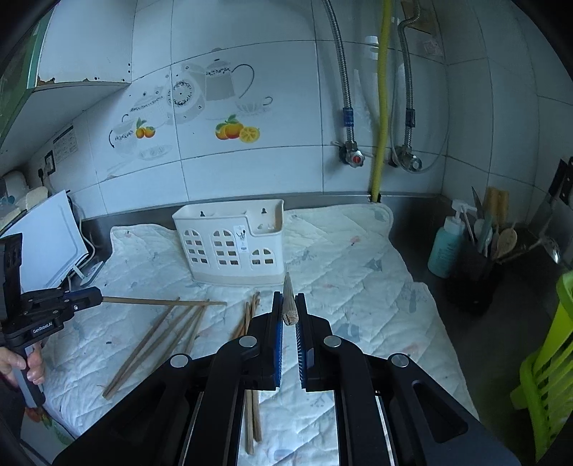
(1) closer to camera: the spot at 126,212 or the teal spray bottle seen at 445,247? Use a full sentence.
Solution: Of the spot at 126,212 and the teal spray bottle seen at 445,247, the lower depth value goes to the teal spray bottle seen at 445,247.
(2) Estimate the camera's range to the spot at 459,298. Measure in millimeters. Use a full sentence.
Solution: The spot at 459,298 sits 311 millimeters from the camera.
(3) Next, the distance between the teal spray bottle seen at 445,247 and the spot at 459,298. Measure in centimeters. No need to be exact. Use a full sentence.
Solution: Between the teal spray bottle seen at 445,247 and the spot at 459,298, the distance is 10 centimeters.
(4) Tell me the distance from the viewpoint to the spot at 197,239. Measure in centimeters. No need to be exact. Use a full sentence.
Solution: The z-distance from the camera to the spot at 197,239 is 36 centimeters.
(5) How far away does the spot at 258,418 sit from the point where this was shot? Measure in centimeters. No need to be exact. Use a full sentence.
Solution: The range from the camera to the spot at 258,418 is 19 centimeters.
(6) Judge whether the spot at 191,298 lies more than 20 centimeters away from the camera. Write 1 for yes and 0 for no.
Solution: 1
